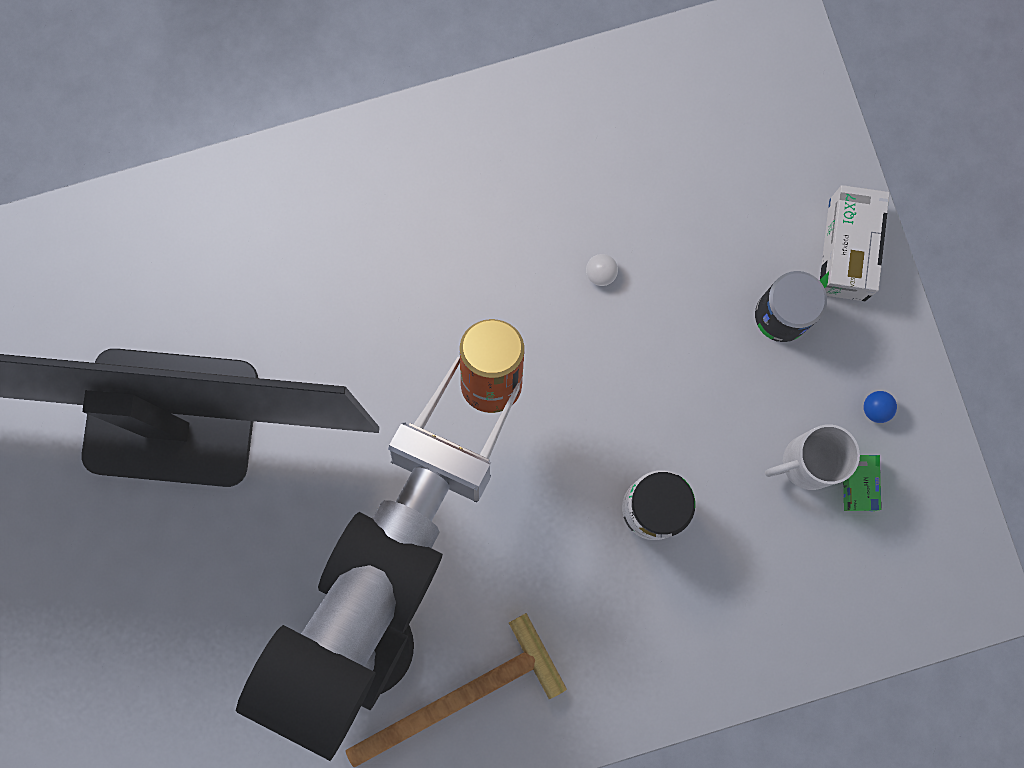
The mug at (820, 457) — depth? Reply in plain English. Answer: The depth is 1.81 meters.
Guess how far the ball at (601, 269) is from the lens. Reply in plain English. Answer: Estimated at 1.80 meters.
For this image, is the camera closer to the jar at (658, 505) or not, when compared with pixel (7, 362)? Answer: Nope
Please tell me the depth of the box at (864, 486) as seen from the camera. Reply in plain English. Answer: Depth: 1.77 meters.
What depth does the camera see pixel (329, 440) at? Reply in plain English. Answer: I'd say 1.81 meters.
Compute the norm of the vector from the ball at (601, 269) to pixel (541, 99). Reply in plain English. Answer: It comes to 0.27 meters.
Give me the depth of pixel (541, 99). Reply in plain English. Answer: I'd estimate 1.88 meters.
